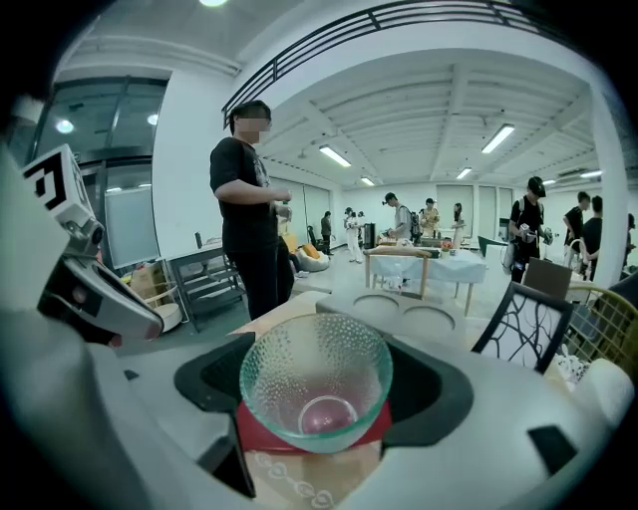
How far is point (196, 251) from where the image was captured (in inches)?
45.57

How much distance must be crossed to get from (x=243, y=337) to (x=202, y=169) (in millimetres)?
3301

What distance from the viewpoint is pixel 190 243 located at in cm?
213.0

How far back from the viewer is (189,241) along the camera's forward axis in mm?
2113

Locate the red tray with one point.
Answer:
(257, 434)

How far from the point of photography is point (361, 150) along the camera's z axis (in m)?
2.938

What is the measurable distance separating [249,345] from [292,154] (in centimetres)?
375.5

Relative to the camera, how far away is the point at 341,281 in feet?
9.387

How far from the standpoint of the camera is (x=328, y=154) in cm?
249.0

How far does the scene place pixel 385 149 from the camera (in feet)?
9.304

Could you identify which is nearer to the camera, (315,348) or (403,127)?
(315,348)

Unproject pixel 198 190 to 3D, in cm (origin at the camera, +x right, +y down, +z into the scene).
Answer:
(-212.5, -120.3, 210.2)

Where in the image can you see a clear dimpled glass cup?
(315,383)

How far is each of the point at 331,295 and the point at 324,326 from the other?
0.655 ft

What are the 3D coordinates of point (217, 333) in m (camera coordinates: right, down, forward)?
(-1.037, 0.759, 1.273)

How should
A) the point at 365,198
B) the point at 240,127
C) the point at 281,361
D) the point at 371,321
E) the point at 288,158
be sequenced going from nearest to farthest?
the point at 281,361 < the point at 371,321 < the point at 240,127 < the point at 288,158 < the point at 365,198

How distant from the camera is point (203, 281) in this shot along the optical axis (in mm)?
1416

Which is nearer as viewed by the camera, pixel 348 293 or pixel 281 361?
pixel 281 361

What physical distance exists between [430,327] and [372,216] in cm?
557.4
